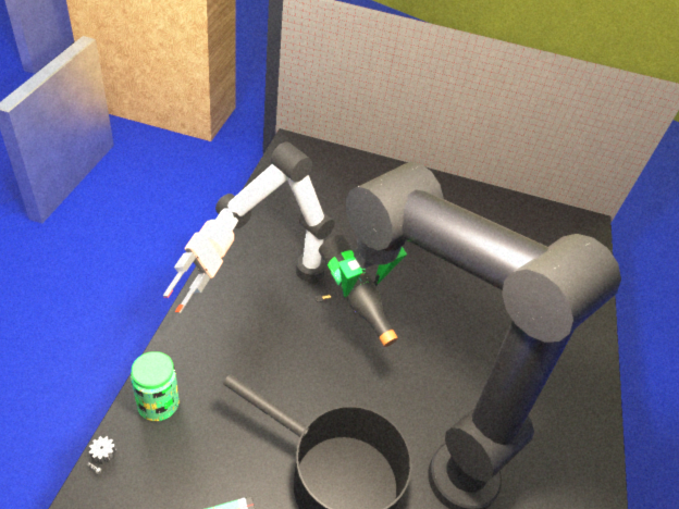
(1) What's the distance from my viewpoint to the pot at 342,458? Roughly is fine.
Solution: about 1190mm
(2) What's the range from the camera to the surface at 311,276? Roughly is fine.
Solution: about 1469mm
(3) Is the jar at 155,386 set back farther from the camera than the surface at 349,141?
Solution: nope
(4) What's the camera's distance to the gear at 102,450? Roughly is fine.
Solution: about 1124mm
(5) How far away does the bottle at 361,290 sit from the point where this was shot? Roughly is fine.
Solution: about 1157mm
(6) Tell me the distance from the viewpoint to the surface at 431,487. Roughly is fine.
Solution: about 1168mm
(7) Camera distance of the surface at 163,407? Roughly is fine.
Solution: about 1168mm
